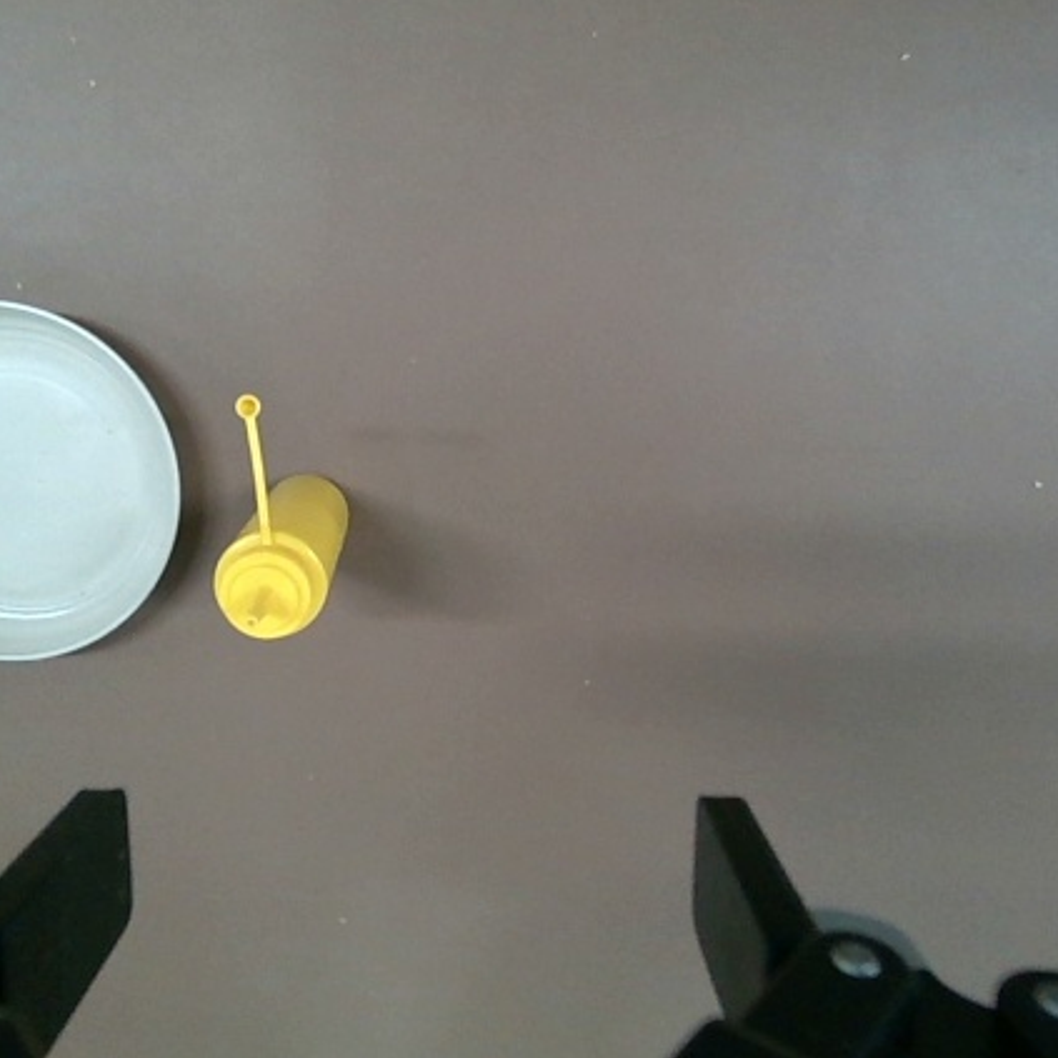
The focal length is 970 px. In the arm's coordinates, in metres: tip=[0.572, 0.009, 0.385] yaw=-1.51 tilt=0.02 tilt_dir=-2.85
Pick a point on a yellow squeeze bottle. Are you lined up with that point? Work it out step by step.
Yellow squeeze bottle: pixel (273, 571)
Where the gripper would land: (454, 477)
Gap right in the picture ≈ -0.075 m
Gap up in the picture ≈ -0.018 m
Picture right, in the arm's axes = (cos(yaw), sin(yaw)) = (cos(-1.51), sin(-1.51)) = (0.061, -0.998)
Picture up, in the arm's axes = (-sin(yaw), cos(yaw)) = (0.998, 0.061)
Move = gap right × picture right + gap up × picture up = -0.075 × (0.061, -0.998) + (-0.018) × (0.998, 0.061) = (-0.023, 0.074) m
New position = tip + move = (0.572, 0.009) + (-0.023, 0.074) = (0.549, 0.083) m
Distance to move = √((-0.023)² + 0.074²) = 0.077 m
Lined up (within 0.02 m)? 0.077 ≥ 0.02, so no
